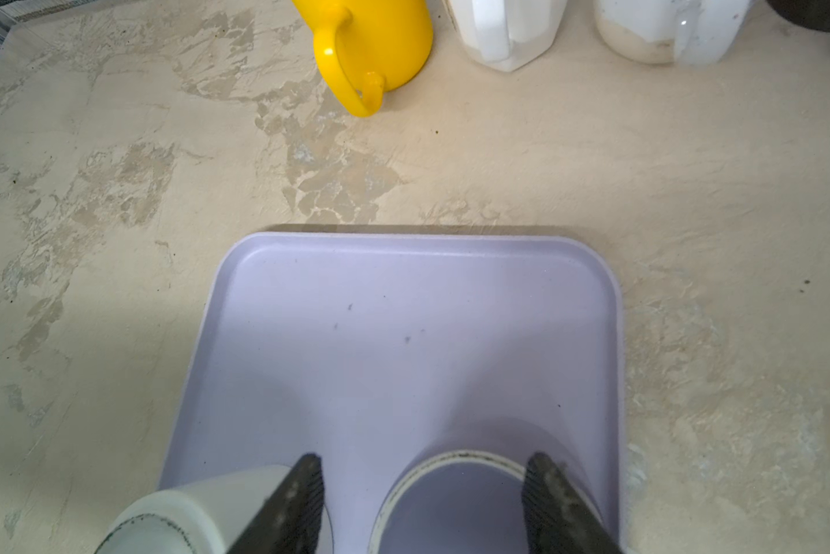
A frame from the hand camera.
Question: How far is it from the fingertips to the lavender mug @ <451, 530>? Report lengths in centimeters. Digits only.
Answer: 4.9

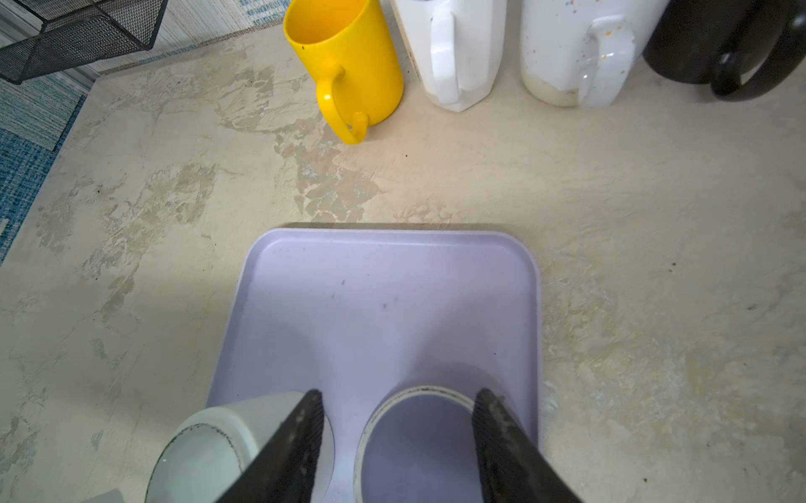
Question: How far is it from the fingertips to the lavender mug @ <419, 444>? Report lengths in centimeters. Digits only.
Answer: 4.9

